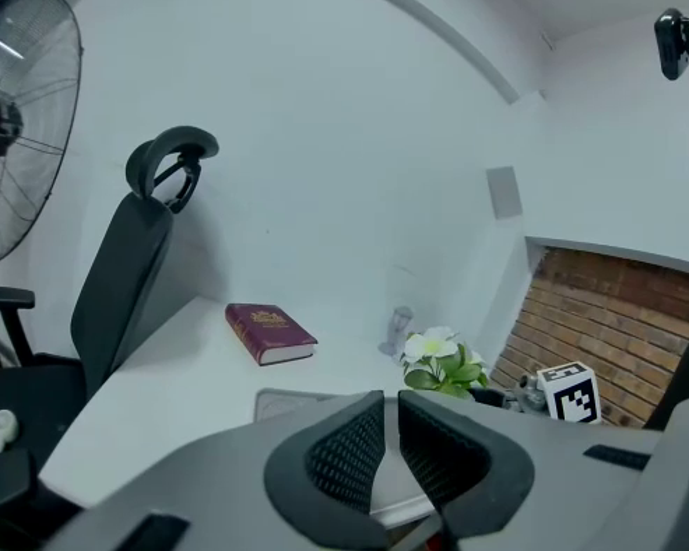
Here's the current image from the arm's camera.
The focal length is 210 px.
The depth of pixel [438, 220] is 74.1 centimetres.
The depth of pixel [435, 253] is 76.4 centimetres.
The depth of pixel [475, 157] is 72.1 centimetres.
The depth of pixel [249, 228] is 61.9 centimetres.
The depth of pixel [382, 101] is 60.9 centimetres.
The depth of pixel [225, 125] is 53.7 centimetres.
